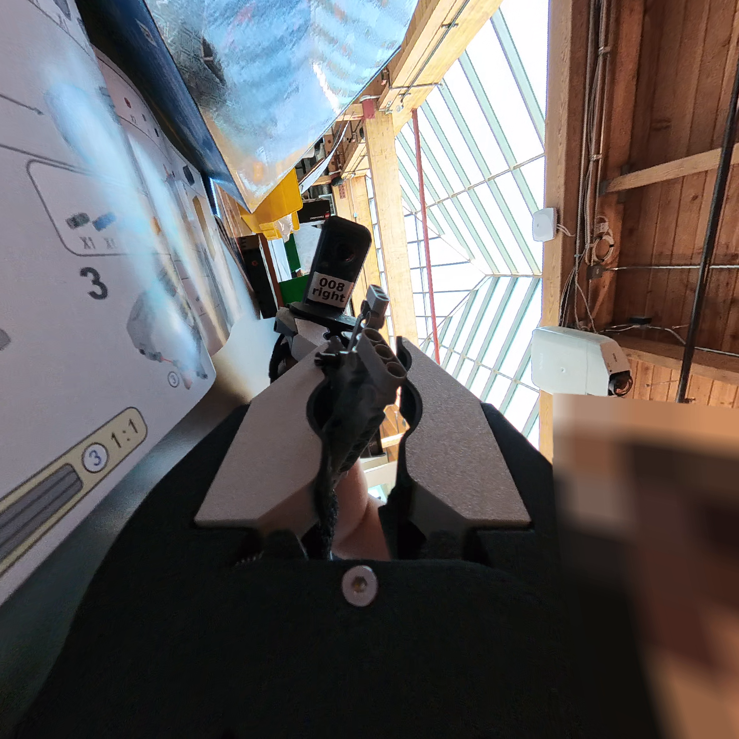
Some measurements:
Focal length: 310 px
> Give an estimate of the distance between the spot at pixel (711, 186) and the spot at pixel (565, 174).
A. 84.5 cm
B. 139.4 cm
A
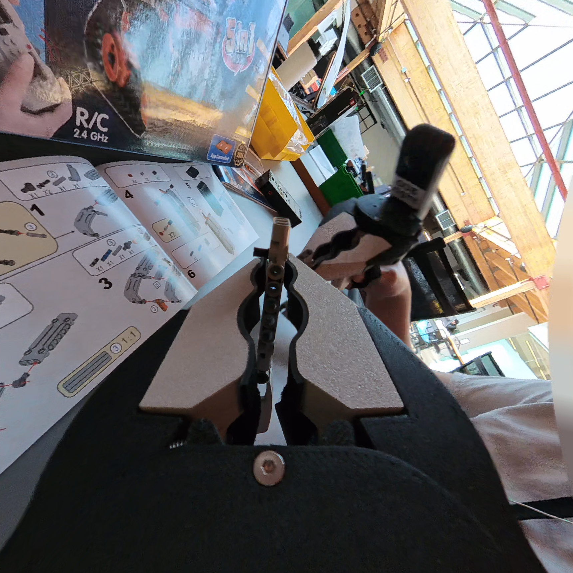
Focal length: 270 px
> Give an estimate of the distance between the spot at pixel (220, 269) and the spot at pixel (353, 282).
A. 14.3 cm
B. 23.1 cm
A
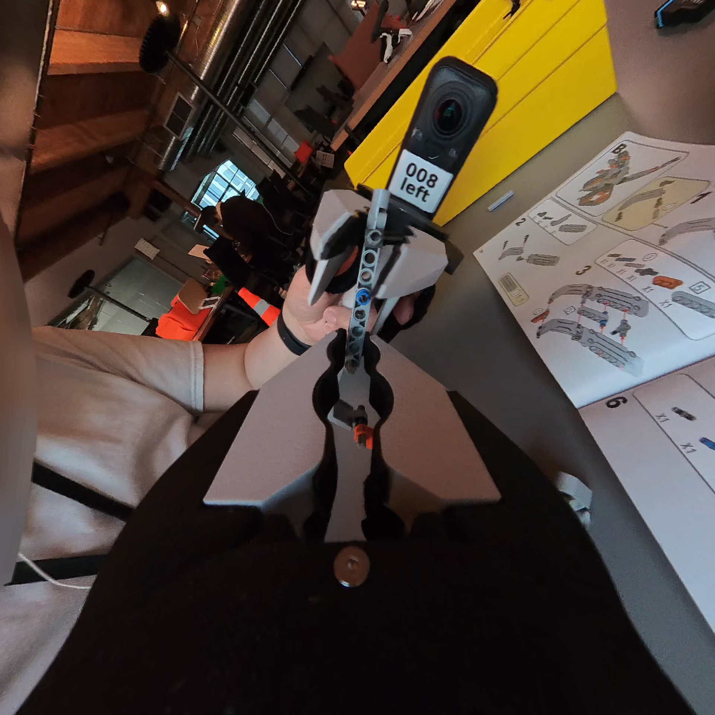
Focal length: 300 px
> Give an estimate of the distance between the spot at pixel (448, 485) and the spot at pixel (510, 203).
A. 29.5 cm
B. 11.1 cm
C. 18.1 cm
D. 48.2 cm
A
